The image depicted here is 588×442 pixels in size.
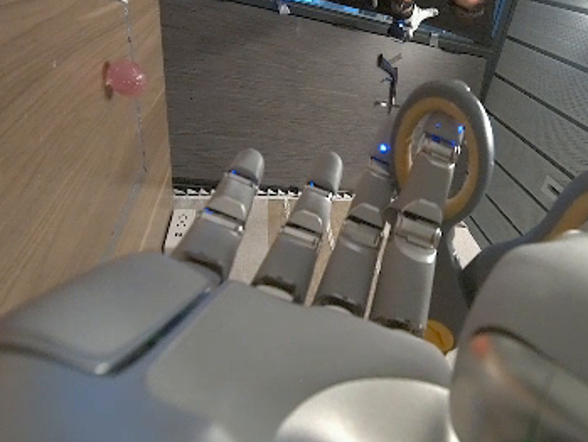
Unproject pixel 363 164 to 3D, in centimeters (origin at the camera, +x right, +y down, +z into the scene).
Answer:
(41.4, -30.8, 217.1)

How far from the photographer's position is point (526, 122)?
1.74 meters

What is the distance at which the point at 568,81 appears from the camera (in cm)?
146.5

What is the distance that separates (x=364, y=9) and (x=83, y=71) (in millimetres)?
1816

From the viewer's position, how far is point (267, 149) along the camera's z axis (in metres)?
2.08

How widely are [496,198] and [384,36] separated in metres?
1.06

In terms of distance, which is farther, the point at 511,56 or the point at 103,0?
the point at 511,56

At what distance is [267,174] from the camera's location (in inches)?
83.65

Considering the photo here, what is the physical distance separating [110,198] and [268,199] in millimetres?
607

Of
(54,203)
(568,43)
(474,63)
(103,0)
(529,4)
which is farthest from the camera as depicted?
(474,63)

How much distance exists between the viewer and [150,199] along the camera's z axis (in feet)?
2.55

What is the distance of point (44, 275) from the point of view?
40.0 centimetres

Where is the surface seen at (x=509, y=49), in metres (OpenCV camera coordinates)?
(1.218, -0.909, 1.893)

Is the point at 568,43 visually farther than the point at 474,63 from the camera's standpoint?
No

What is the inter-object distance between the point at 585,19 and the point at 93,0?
1.82 meters

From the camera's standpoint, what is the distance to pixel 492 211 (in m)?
2.02

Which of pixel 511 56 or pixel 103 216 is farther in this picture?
pixel 511 56

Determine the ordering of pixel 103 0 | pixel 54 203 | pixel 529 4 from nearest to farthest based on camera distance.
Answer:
pixel 54 203 < pixel 103 0 < pixel 529 4

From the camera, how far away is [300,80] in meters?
2.00

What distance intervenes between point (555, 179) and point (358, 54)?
1187mm

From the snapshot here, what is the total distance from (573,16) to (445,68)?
722mm

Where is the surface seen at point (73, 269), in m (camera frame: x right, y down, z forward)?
(-0.215, 0.045, 0.458)

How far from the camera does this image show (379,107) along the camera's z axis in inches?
82.08
